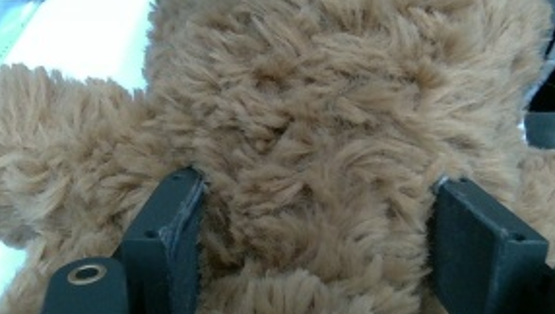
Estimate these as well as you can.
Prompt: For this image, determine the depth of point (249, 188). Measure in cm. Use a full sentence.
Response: Point (249, 188) sits 9.3 centimetres from the camera.

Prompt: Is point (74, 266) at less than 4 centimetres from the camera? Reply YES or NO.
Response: NO

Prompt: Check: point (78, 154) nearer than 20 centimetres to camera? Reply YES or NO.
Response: YES

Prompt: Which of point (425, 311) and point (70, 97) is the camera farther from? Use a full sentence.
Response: Comparing point (425, 311) with point (70, 97), the object at greater depth is point (70, 97).

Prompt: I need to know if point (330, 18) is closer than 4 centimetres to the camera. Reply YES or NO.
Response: NO

